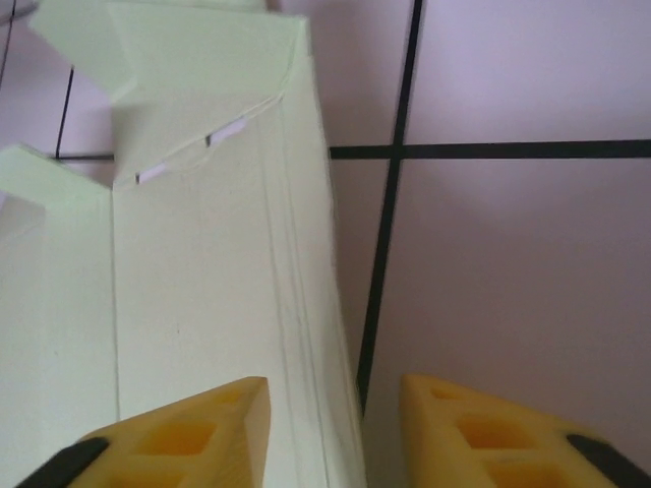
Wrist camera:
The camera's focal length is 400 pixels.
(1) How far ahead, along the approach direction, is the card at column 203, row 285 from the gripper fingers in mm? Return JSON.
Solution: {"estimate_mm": 56}
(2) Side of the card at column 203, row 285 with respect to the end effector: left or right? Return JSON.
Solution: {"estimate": "left"}
